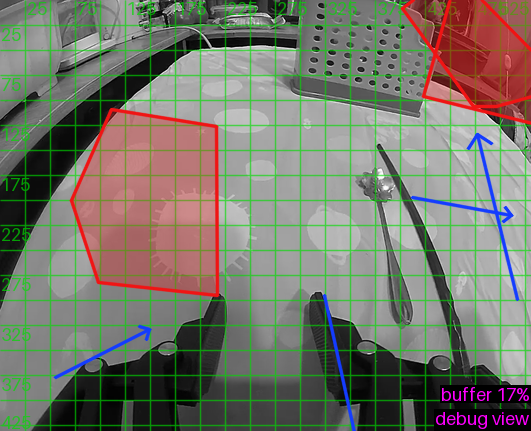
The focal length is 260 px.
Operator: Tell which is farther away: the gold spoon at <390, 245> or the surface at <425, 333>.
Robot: The gold spoon at <390, 245>.
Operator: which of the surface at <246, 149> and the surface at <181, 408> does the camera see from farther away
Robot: The surface at <246, 149>.
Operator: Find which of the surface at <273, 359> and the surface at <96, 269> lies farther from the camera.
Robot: The surface at <96, 269>.
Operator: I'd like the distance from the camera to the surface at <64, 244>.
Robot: 14.4 centimetres.
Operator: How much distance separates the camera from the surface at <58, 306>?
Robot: 11.5 centimetres.
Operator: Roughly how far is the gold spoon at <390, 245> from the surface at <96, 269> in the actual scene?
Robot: 18.9 centimetres.
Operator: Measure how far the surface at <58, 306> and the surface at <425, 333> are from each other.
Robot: 22.2 centimetres.
